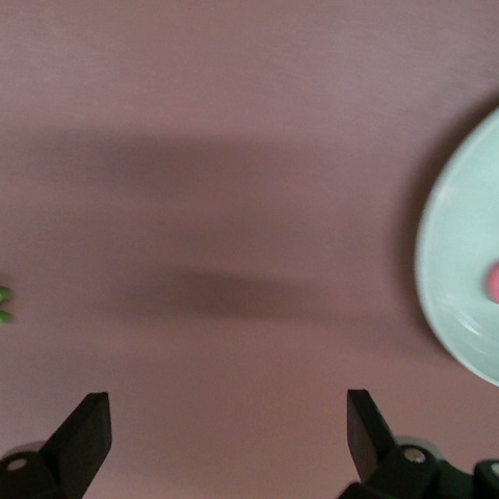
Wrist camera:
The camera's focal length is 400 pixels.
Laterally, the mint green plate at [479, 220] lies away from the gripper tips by 15 centimeters right.
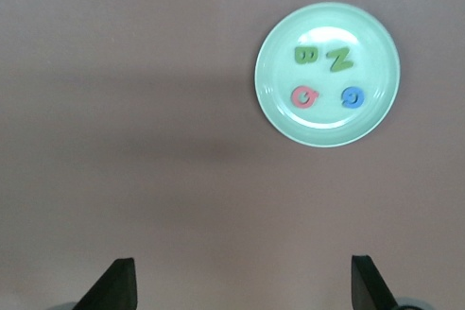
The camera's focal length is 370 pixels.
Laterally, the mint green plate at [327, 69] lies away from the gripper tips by 10 centimeters right.
